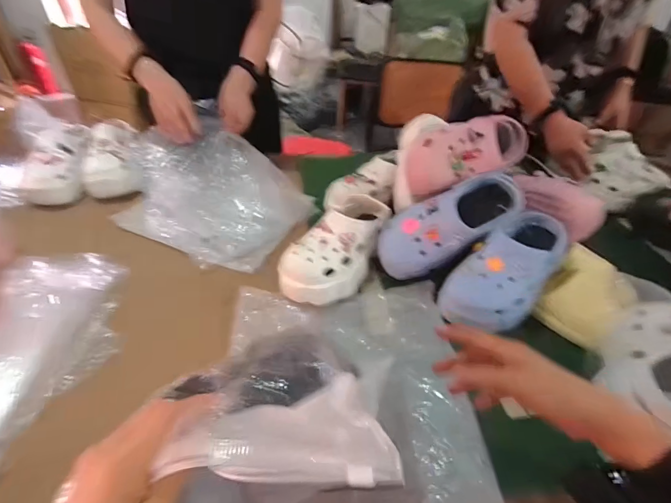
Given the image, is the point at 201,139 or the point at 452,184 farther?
the point at 201,139

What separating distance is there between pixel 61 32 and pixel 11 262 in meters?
2.174

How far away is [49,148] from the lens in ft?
2.637

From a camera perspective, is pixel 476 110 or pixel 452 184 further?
pixel 476 110

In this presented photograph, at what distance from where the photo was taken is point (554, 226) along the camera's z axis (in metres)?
0.614

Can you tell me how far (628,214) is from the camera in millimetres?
884

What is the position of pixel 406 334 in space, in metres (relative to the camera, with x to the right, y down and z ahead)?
(0.111, 0.130, 0.570)

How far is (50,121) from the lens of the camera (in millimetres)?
1272

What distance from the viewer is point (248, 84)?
87.4 cm

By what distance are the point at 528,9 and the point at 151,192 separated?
0.965 meters

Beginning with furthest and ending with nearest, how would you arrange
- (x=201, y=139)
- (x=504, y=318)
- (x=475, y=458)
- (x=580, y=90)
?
(x=580, y=90) > (x=201, y=139) > (x=504, y=318) > (x=475, y=458)

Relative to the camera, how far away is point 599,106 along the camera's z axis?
1.089 metres

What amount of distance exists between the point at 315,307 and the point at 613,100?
3.591 ft

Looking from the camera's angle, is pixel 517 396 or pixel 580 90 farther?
pixel 580 90

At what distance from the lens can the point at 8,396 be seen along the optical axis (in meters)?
0.451

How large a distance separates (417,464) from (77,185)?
0.867 meters

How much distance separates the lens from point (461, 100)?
1214mm

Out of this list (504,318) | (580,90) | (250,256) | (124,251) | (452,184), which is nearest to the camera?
(504,318)

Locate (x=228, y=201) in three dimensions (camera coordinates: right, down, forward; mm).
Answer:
(-243, -114, 830)

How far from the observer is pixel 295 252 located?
60.6 cm

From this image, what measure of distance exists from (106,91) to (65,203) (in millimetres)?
1638

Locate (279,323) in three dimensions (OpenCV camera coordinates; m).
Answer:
(-0.089, 0.114, 0.574)

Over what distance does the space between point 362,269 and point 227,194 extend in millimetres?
387
